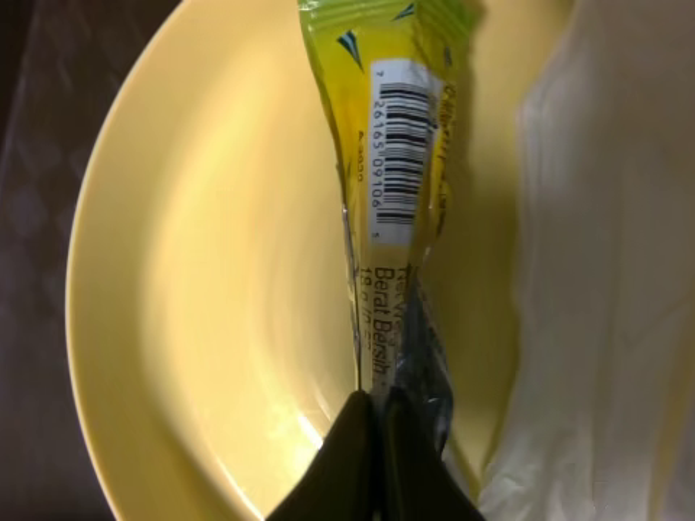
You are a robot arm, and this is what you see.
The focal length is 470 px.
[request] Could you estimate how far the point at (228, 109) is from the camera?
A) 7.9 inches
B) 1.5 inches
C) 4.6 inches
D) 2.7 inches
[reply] C
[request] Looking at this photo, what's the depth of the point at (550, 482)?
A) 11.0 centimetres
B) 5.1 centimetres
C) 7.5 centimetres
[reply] A
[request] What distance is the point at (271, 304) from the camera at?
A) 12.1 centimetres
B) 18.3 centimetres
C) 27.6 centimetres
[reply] A
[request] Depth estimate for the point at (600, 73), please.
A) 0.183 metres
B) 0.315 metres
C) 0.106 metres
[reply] C
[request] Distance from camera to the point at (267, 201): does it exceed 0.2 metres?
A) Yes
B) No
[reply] B
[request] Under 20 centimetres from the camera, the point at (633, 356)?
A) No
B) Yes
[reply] B
